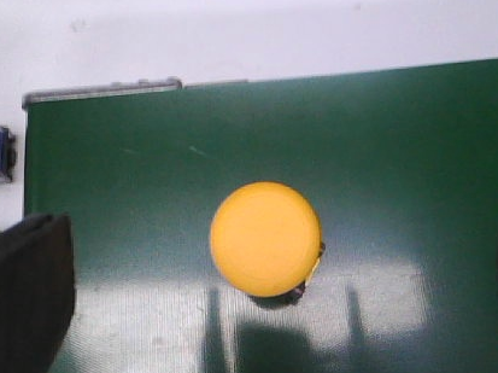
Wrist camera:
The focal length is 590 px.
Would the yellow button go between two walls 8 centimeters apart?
Yes.
